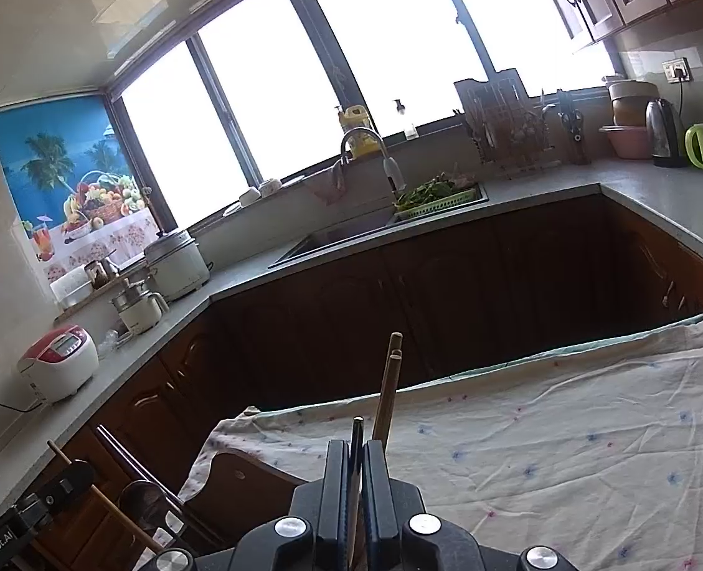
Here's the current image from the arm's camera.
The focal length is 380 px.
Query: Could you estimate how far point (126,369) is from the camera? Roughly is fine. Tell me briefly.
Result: It's roughly 3 ft from the lens.
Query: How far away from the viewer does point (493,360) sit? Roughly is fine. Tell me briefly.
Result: It's about 4 ft away.
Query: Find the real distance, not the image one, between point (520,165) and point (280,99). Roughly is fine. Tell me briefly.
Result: That's roughly 4 ft.
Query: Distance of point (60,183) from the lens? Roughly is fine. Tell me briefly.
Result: 5 ft, roughly.
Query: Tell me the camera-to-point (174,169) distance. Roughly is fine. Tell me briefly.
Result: Around 7 ft.
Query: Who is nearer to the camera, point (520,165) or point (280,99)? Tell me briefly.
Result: Point (520,165) sits closer.
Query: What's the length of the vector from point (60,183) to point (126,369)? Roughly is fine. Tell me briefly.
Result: They're about 4 ft apart.
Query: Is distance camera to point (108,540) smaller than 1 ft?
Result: No
